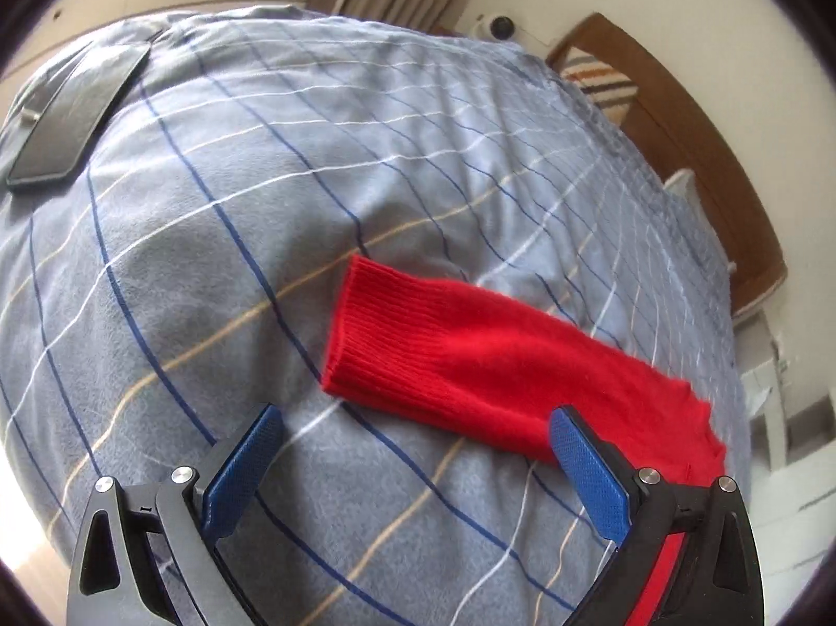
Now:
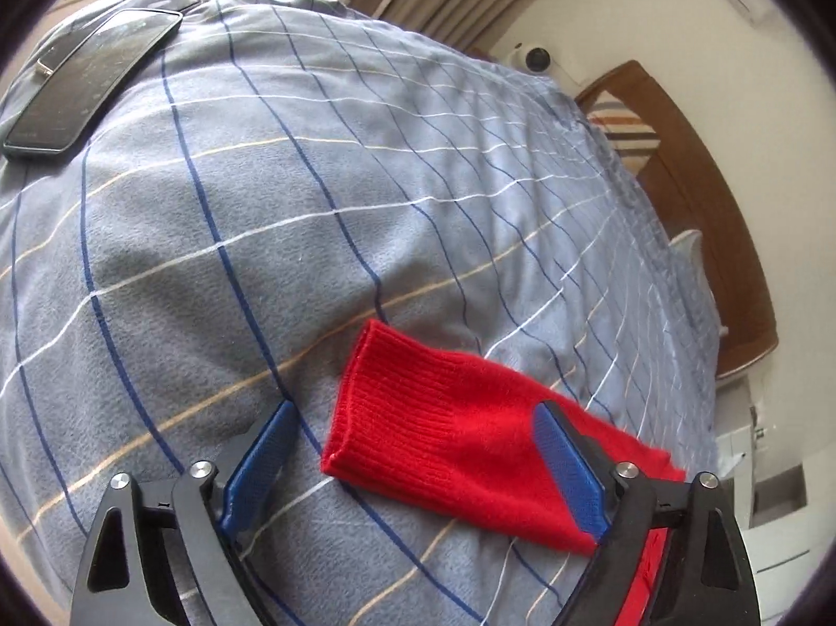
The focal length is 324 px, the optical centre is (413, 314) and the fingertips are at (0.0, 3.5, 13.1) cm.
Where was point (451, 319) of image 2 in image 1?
[432, 252]
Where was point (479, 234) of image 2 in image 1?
[452, 183]
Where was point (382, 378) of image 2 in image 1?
[371, 306]
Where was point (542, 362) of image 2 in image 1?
[533, 289]
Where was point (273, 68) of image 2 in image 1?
[242, 74]
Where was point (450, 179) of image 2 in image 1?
[418, 140]
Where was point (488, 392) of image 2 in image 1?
[479, 316]
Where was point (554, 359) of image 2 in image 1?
[544, 286]
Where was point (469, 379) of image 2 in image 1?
[457, 304]
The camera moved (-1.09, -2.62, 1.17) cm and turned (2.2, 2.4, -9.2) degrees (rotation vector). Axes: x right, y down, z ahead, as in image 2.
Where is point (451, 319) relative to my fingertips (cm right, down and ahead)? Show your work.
Same point in image 1: (432, 252)
Lens distortion: small
Corrected for the turn = (432, 252) rotated by (-2.2, -2.4, 9.2) degrees = (427, 268)
Disparity in y = 268 − 319 = -51 px
Pixels from centre = 268 − 314 = -46 px
Depth = (focal length × move down − pixels from centre × move ahead) ÷ disparity = (324 × (-2.62) − (-46) × 1.17) ÷ (-51) = (-848.88 − (-53.82)) ÷ (-51) = -795.06 ÷ (-51) = 15.6 cm
Right of the camera = (x − centre x) × depth ÷ focal length = (451 − 413) × 15.6 ÷ 324 = 1.8 cm
Down from the camera = (y − centre y) × depth ÷ focal length = (319 − 314) × 15.6 ÷ 324 = 0.2 cm
From the fingertips = (right, down, depth) − fingertips = (1.8, 0.2, 15.6) − (0.0, 3.5, 13.1) = (1.8, -3.3, 2.5) cm
Between the fingers? no
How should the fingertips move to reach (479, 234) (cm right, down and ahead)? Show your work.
Same point in image 1: (452, 183)
Lens distortion: too large to triangulate
Estimated depth ≈ 20.7 cm
Right of the camera ≈ 4.4 cm
Down from the camera ≈ -5.3 cm
From the fingertips = (right, down, depth) − fingertips = (4.4, -5.3, 20.7) − (0.0, 3.5, 13.1) = (4.4, -8.8, 7.6) cm
Between the fingers? no
